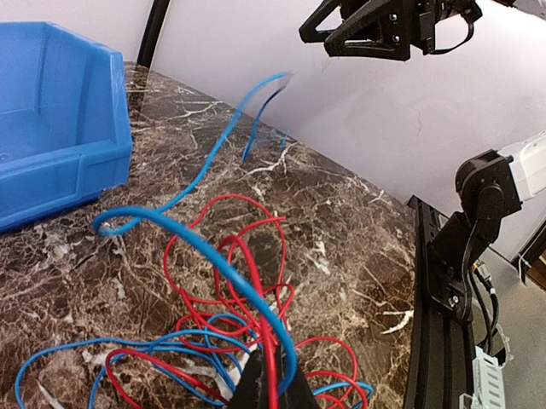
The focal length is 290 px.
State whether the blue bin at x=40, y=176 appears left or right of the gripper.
left

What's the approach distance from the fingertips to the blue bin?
~0.069 m

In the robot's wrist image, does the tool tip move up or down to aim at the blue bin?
up

